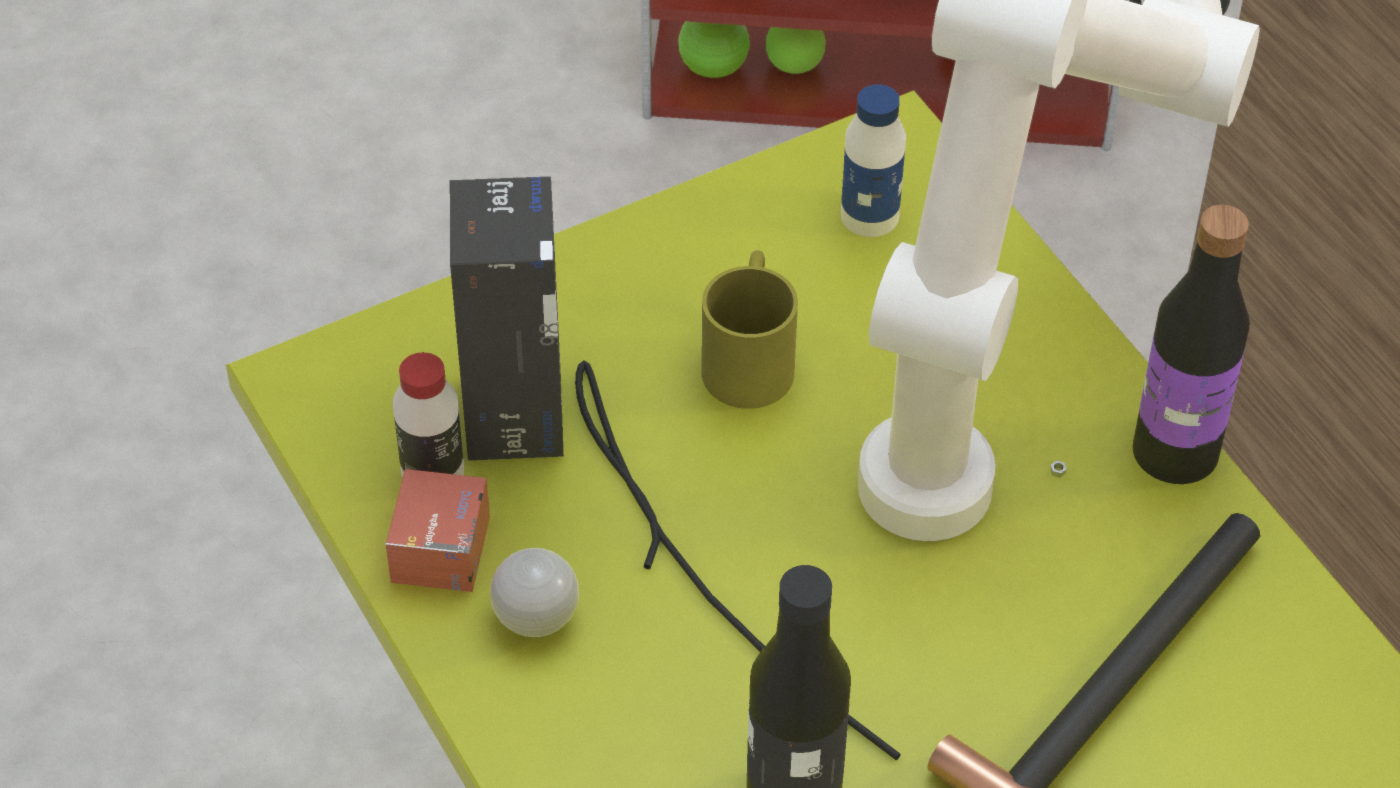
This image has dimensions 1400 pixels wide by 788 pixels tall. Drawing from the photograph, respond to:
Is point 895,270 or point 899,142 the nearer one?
point 895,270

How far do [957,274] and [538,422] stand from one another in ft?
1.09

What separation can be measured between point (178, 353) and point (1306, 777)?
1623mm

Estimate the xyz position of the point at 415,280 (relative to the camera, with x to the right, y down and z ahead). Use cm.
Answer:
(-31.5, -12.6, 316.8)

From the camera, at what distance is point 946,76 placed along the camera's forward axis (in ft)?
11.01

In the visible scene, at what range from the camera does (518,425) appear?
6.384ft

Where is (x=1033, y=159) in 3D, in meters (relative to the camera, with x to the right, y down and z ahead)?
(0.384, -0.270, 3.293)

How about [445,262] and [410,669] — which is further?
[445,262]

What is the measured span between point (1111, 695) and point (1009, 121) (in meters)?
0.38

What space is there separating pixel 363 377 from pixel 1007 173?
1.707 feet

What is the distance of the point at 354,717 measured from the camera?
280.0 centimetres

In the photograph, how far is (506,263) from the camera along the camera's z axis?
182.0 cm

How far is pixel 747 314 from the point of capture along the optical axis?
79.62 inches

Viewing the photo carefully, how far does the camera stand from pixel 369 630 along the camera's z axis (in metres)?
2.87

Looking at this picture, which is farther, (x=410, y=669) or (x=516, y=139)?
(x=516, y=139)

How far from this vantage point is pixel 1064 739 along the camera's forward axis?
5.909ft

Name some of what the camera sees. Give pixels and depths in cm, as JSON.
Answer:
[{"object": "bottle", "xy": [873, 164], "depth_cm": 205.1}]

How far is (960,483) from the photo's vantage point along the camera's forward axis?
1.92m
